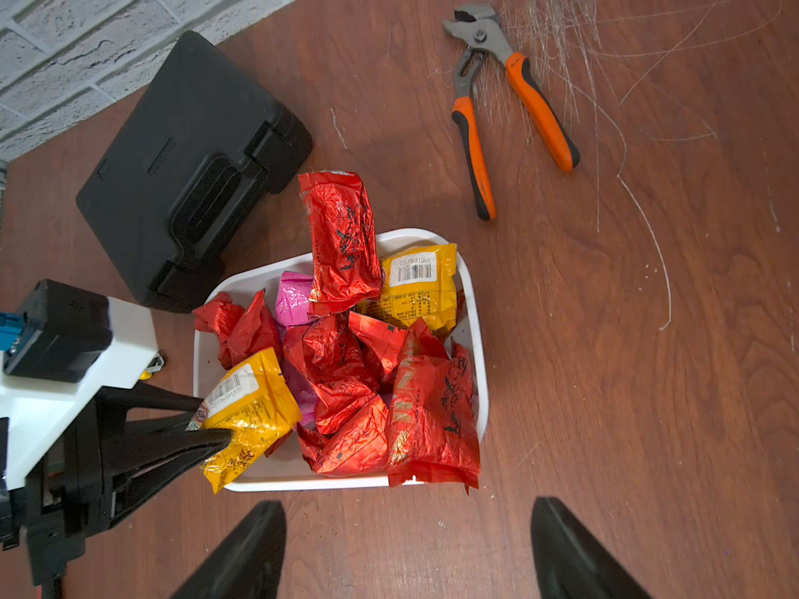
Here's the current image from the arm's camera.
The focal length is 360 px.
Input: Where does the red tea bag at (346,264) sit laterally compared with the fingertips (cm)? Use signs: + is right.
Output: -4.8
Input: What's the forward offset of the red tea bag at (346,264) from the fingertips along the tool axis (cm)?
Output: 18.5
